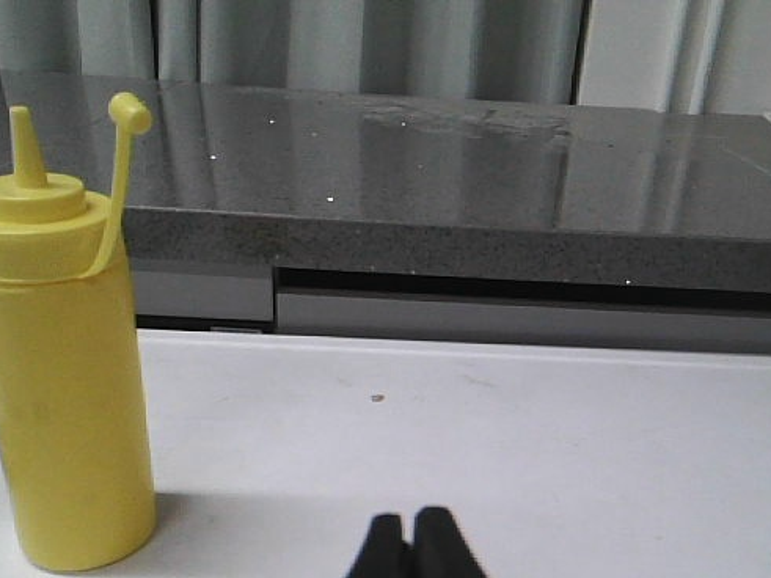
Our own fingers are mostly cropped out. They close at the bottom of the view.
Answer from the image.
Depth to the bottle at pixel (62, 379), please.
About 12.4 in
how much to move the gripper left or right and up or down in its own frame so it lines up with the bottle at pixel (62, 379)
Left: 5.7 in, then down: 1.9 in
